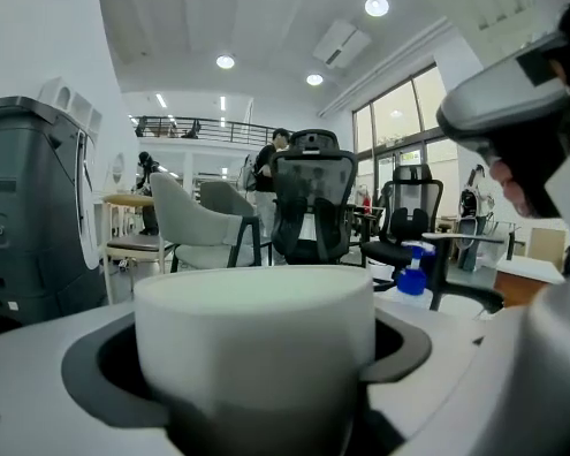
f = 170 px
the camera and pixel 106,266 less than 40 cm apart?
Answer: no
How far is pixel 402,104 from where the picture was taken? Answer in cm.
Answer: The camera is 375.7 cm from pixel 402,104.
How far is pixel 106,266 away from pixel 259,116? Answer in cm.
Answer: I get 615.7 cm.
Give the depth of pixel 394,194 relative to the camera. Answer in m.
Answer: It's 1.489 m away.
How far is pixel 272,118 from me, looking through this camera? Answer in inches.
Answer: Maybe 211.0 in.
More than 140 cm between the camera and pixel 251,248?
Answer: no
